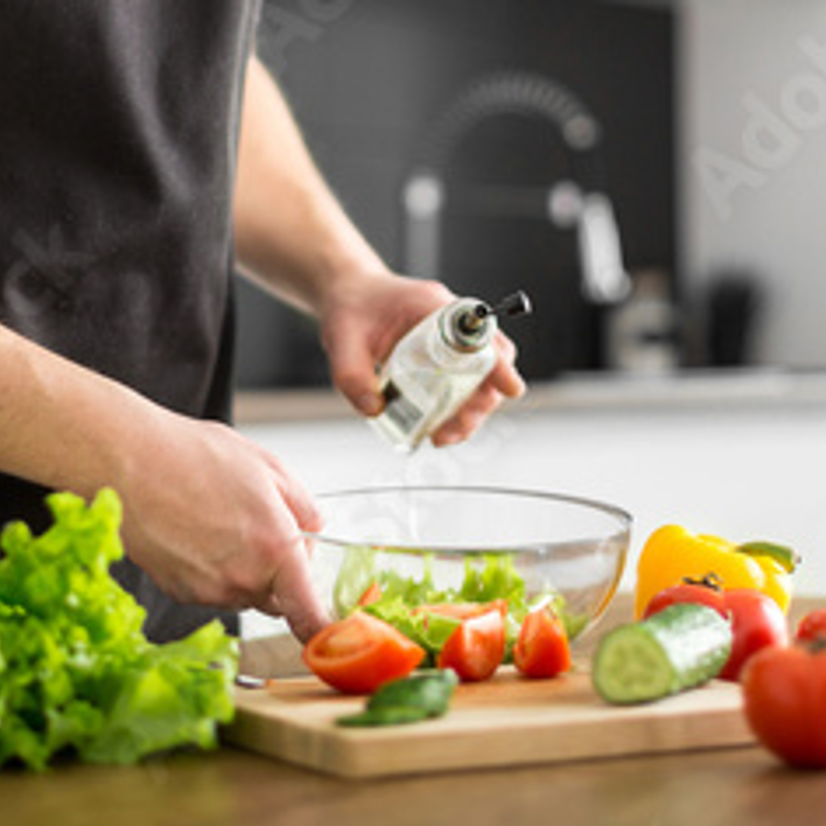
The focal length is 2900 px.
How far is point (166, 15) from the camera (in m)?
1.830
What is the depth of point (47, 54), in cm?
175.2
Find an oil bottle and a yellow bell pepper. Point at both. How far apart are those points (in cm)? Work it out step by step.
Oil bottle: at (439, 369), depth ≈ 182.4 cm
Yellow bell pepper: at (712, 558), depth ≈ 180.0 cm
Offset in the image plane ≈ 20.6 cm
Depth offset = 182.4 - 180.0 = 2.4 cm
Total distance = √(offset in the image plane² + depth offset²) = √(20.6² + 2.4²) = 20.7 cm
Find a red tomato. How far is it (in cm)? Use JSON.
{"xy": [820, 701], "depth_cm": 140.0}
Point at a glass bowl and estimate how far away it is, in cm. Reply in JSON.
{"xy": [470, 544], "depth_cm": 171.3}
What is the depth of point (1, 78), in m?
1.734
